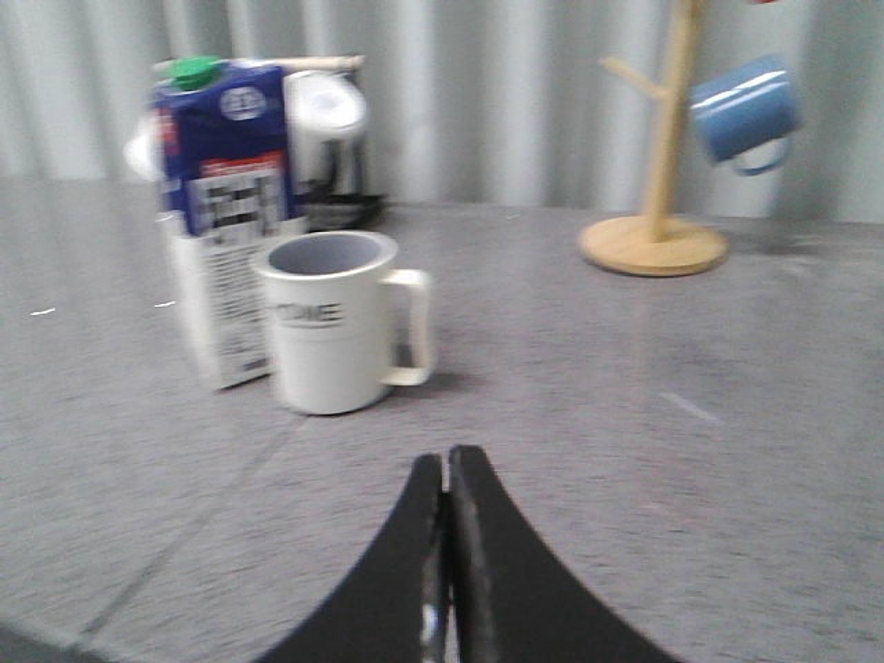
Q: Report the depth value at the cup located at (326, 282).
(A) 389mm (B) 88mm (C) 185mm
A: (A)
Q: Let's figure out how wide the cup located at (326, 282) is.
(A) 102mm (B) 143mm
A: (A)
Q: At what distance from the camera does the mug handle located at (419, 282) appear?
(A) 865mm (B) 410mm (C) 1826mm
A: (B)
